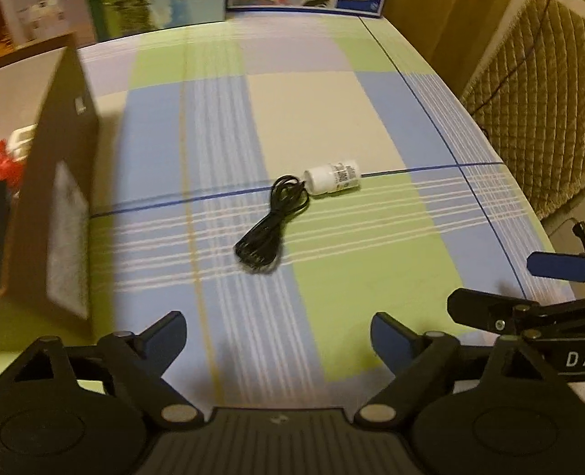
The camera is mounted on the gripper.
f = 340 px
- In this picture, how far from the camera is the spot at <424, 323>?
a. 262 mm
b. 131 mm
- a
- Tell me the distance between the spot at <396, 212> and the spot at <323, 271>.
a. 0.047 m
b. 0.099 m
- b
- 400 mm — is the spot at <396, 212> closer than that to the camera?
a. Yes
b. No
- a
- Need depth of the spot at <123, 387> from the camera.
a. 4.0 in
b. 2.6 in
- b
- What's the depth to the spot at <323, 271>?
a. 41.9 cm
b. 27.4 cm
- b
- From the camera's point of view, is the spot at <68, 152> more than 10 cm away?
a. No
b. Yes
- b
